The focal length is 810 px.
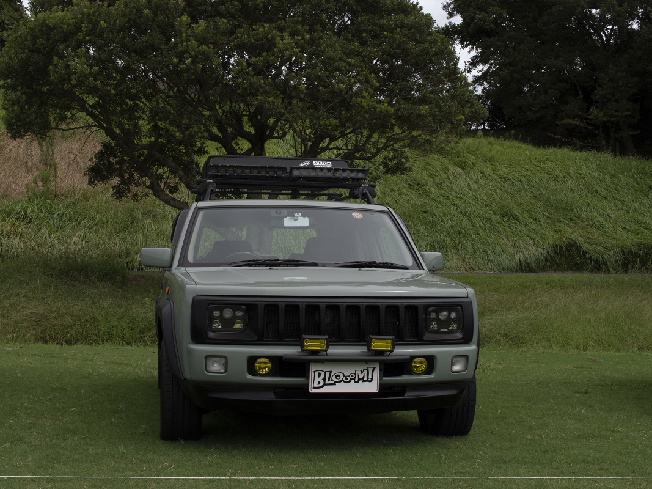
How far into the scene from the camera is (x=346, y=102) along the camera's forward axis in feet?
52.1

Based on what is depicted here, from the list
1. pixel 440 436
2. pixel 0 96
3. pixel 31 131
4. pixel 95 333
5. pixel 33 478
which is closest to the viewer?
pixel 33 478

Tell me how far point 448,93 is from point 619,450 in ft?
40.4

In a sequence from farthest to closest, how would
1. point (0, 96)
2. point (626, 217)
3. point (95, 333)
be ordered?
1. point (0, 96)
2. point (626, 217)
3. point (95, 333)

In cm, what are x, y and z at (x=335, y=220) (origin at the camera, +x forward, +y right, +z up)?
(668, 8, 20)

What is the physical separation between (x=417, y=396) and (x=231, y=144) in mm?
13317

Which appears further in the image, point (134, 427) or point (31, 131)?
point (31, 131)

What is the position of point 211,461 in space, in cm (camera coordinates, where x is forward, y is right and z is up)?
(509, -72, -136)

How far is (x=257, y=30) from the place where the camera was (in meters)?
15.7

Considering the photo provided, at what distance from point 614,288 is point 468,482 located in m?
15.1

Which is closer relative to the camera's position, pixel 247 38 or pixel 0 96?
pixel 247 38

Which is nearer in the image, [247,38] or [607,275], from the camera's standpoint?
[247,38]

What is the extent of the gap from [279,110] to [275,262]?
9.55 metres

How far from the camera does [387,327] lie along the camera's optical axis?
5.34m

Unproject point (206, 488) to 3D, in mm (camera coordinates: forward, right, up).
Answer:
(4496, -663, -1349)

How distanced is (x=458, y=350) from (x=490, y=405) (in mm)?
2176

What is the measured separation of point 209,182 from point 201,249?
4.46ft

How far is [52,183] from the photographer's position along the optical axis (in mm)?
25477

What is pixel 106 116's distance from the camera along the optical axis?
16643 millimetres

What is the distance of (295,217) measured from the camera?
6616 millimetres

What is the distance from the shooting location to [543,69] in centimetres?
4123

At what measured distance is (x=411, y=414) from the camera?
7189 mm

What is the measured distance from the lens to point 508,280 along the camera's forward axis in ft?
62.4
